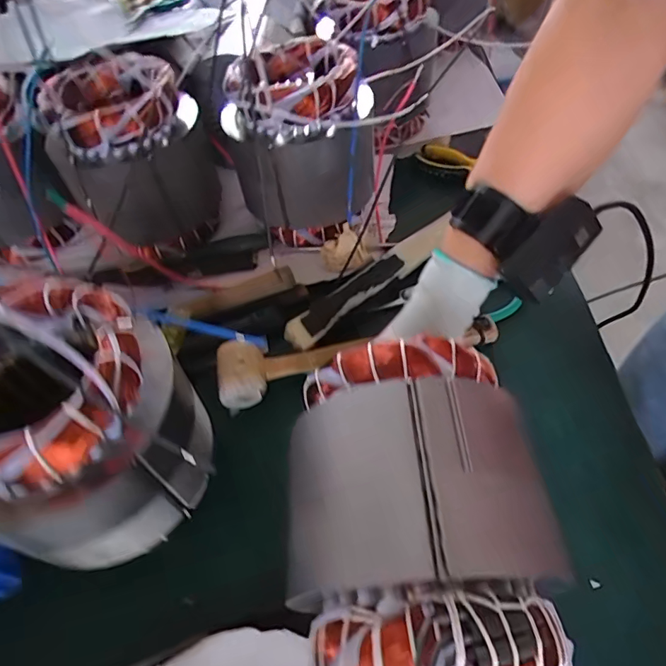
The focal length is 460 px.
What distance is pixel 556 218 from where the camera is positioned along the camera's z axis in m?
0.302

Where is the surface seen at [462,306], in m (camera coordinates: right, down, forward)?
(0.097, -0.020, 0.346)

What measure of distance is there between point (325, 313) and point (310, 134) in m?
0.178

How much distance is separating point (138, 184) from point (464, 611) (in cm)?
46.2

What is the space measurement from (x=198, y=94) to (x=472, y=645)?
615 millimetres

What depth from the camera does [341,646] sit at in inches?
8.58

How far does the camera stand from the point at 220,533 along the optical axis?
0.381m

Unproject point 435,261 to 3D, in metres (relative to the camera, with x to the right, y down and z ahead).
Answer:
(0.079, -0.055, 0.355)

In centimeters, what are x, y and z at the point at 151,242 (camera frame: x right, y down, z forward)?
(-21.1, -10.5, 53.8)

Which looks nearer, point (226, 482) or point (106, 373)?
point (106, 373)

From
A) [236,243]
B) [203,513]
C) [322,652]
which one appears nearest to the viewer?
[322,652]

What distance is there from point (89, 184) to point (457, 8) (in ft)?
2.118

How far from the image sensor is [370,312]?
1.577 ft

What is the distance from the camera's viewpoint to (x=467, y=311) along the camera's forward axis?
0.345m

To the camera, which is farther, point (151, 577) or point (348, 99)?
point (348, 99)

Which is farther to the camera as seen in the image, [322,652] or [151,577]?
[151,577]

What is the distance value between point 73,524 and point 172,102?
39.1 cm

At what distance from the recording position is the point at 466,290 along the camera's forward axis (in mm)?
345

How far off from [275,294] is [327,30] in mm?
413

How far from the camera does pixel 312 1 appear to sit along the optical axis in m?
0.782

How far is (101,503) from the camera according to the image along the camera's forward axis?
27.4 cm

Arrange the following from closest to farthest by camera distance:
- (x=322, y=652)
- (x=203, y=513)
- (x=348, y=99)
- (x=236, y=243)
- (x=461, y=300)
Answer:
(x=322, y=652)
(x=461, y=300)
(x=203, y=513)
(x=348, y=99)
(x=236, y=243)

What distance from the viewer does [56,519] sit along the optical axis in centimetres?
26.4
